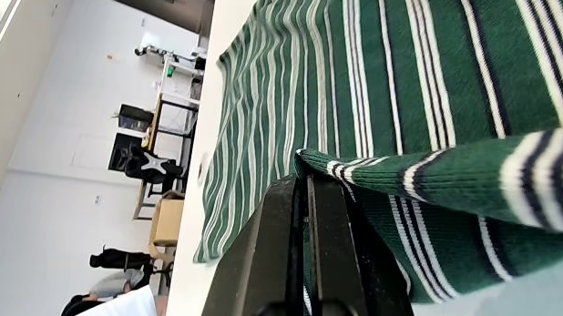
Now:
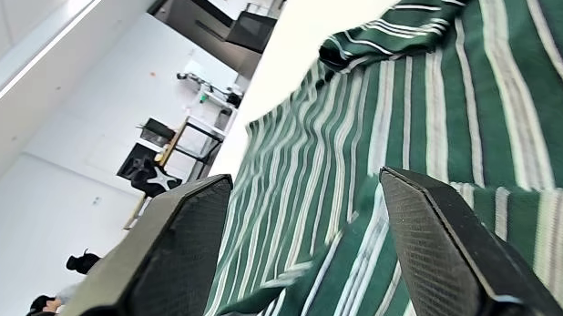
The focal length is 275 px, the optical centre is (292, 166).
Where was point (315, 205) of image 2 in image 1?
[301, 93]
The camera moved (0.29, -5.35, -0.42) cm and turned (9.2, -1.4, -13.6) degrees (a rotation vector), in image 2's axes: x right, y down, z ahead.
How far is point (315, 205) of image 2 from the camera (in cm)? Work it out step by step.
Same point in image 1: (301, 93)
Lens distortion: small
With the camera's turn undone = (301, 93) rotated by (-9.2, 1.4, 13.6) degrees = (319, 143)
Parallax in y = 143 - 205 = -62 px
Pixels from centre = 143 - 166 = -23 px
Depth = (focal length × move down - pixels from centre × move ahead) / parallax = (275 × (-5.35) - (-23) × (-0.42)) / (-62) = (-1471.25 - 9.66) / (-62) = -1480.91 / (-62) = 23.9 cm
